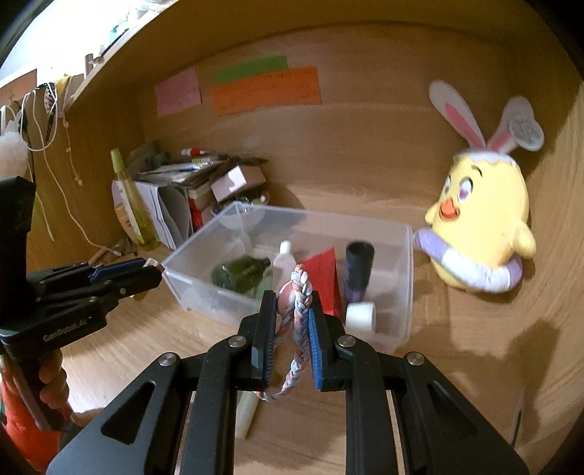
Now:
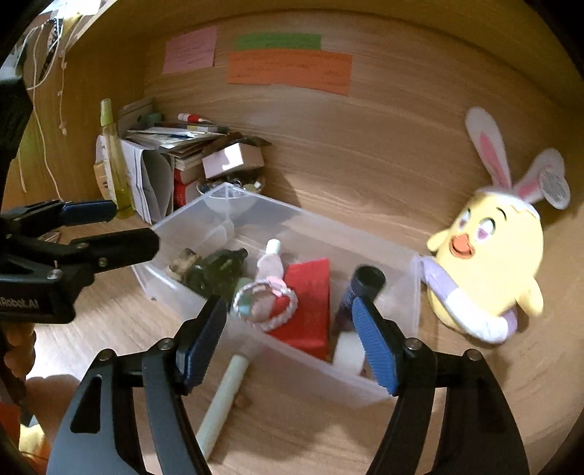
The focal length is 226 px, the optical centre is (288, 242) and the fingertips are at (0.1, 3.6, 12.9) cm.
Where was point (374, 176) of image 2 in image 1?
[362, 167]
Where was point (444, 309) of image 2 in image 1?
[445, 271]
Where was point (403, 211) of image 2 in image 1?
[396, 192]
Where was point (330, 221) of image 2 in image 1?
[331, 216]
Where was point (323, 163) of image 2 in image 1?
[316, 167]
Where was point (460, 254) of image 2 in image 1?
[448, 217]
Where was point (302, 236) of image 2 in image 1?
[310, 233]
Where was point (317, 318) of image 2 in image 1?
[328, 296]
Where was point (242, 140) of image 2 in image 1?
[242, 162]
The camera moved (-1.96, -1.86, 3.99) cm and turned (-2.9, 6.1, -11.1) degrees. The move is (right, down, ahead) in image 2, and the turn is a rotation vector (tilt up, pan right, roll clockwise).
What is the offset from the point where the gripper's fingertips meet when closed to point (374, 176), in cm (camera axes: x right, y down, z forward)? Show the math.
Match in image 1: (362, 167)
Lens distortion: small
With the camera's turn undone = (362, 167) rotated by (2.9, -6.1, 11.1) degrees = (351, 170)
Parallax in x = 351 - 374 = -23 px
Pixels from centre = 351 - 288 = 63 px
Depth = (focal length × move right - pixels from centre × move ahead) / parallax = (226 × (-1.96) - 63 × 3.99) / (-23) = (-442.96 - 251.37) / (-23) = -694.33 / (-23) = 30.2 cm
Right of the camera ≈ 12.5 cm
Down from the camera ≈ -9.6 cm
Offset = (right, down, depth) - fingertips = (12.5, -9.6, 30.2) - (0.1, 3.6, 12.9) = (12.4, -13.2, 17.3) cm
Between the fingers? no
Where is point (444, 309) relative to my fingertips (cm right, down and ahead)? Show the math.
Match in image 1: (445, 271)
Lens distortion: too large to triangulate
Estimated depth ≈ 19.8 cm
Right of the camera ≈ 17.3 cm
Down from the camera ≈ 7.4 cm
Offset = (right, down, depth) - fingertips = (17.3, 7.4, 19.8) - (0.1, 3.6, 12.9) = (17.2, 3.8, 6.9) cm
Between the fingers? no
